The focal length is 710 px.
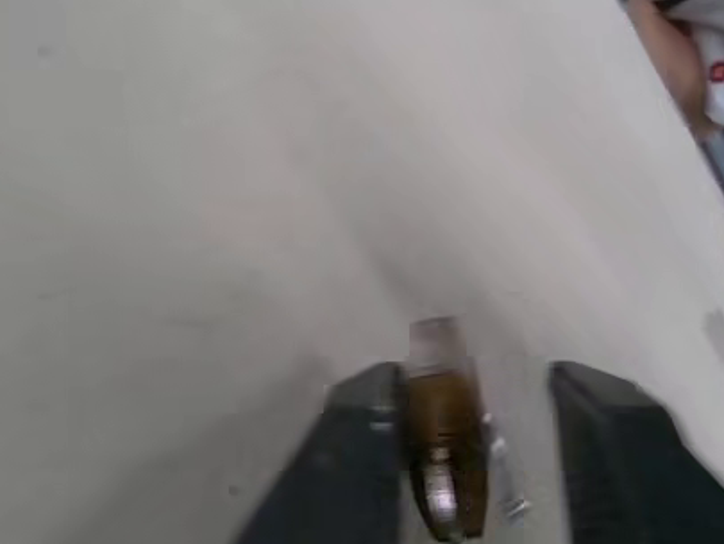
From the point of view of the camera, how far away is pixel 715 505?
0.064 meters

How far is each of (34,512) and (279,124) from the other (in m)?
0.077

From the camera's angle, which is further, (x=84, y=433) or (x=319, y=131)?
(x=319, y=131)

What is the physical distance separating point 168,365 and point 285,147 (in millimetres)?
50

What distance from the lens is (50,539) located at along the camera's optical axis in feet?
0.226

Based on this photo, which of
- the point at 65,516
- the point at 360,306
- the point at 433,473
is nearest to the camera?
the point at 65,516

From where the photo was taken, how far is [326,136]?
0.134 metres

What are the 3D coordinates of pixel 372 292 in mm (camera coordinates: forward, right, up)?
(123, 2, -4)

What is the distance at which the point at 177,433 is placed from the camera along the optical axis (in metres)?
0.083

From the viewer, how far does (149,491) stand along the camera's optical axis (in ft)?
0.254

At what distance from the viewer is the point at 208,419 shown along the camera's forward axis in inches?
3.42

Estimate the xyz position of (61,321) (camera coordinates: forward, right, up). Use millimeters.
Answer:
(81, -33, -6)

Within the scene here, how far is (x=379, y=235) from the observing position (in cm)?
13.2

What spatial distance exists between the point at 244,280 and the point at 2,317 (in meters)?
0.034

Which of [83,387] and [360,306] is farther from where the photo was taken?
[360,306]

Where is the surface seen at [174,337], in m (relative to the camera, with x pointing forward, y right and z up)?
(0.090, -0.023, -0.008)

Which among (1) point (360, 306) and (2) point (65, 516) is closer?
(2) point (65, 516)

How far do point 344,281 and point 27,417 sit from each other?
57 mm

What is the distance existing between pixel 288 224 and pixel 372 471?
0.054 m

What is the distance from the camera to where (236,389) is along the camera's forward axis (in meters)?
0.092

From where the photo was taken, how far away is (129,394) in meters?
0.082

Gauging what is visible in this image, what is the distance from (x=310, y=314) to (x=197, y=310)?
0.81 inches

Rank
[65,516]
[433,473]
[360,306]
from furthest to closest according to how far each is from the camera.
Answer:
[360,306], [433,473], [65,516]
